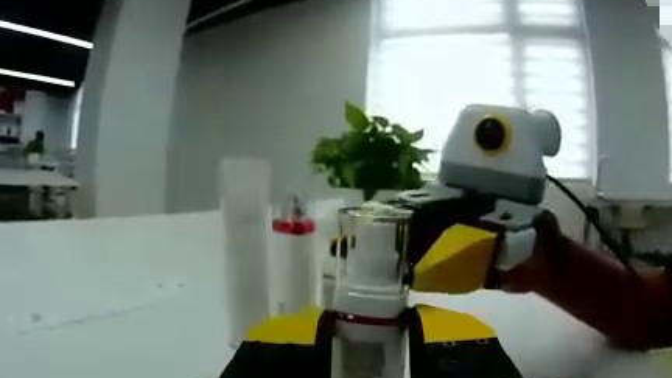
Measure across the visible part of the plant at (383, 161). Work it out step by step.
Actual size ≈ 31.9 cm
Endpoints: (323, 137), (419, 175)
Size in the image = √((419 - 323)² + (175 - 137)²) = 103 px
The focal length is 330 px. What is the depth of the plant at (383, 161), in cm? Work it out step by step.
Depth = focal length · actual size / size in the image = 330 · 31.9 / 103 = 102.2 cm
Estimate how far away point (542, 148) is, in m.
0.214
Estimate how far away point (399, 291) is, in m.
0.114
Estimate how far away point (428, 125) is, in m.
2.456
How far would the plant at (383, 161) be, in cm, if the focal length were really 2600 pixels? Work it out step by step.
Depth = focal length · actual size / size in the image = 2600 · 31.9 / 103 = 805.2 cm
